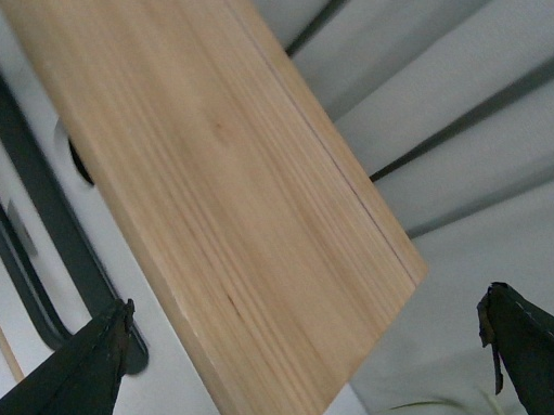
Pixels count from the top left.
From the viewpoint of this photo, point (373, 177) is 0.454 metres away.
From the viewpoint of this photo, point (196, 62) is 0.304 metres away.
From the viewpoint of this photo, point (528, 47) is 0.342 metres away.
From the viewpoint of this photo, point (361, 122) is 0.438 metres away.
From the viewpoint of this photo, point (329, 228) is 0.309 metres away.
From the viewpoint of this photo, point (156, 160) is 0.222 metres away.
